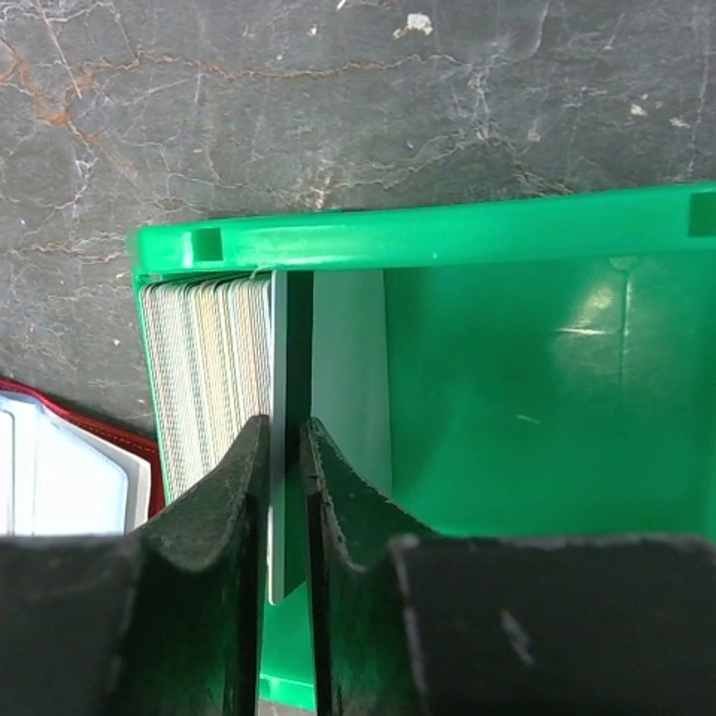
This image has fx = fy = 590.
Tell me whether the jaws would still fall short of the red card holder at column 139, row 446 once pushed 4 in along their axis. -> No
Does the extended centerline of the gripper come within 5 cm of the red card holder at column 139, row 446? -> No
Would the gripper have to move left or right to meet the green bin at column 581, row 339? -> Right for the green bin at column 581, row 339.
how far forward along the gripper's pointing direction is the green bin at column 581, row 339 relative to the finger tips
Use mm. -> 31 mm or so.
